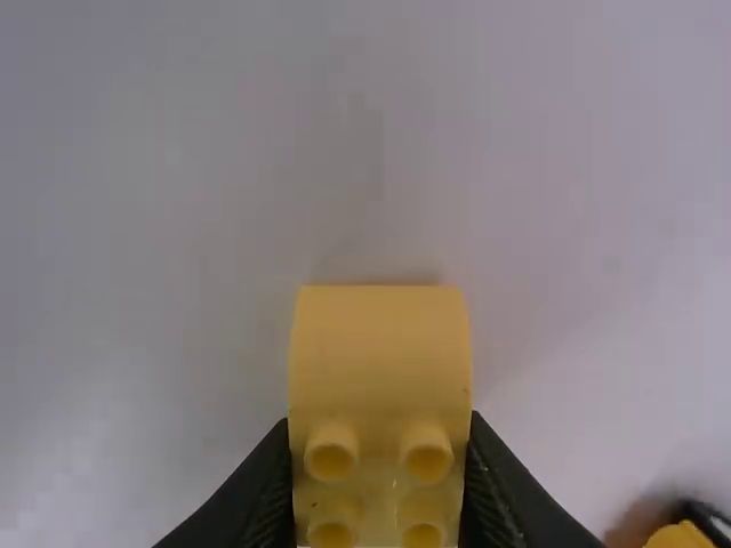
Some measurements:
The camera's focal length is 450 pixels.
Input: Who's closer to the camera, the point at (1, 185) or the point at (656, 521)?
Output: The point at (1, 185) is nearer.
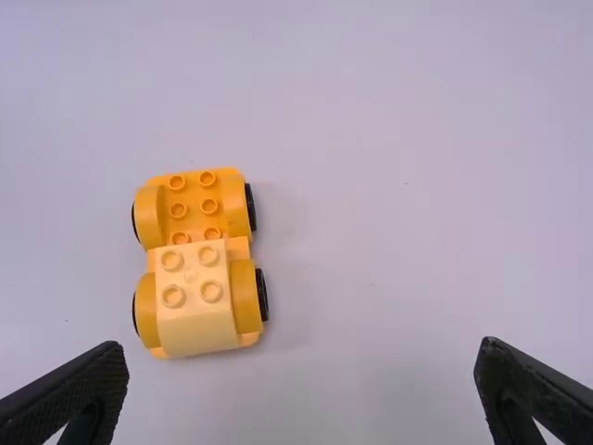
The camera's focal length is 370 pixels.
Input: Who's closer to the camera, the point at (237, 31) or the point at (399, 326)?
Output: The point at (399, 326) is nearer.
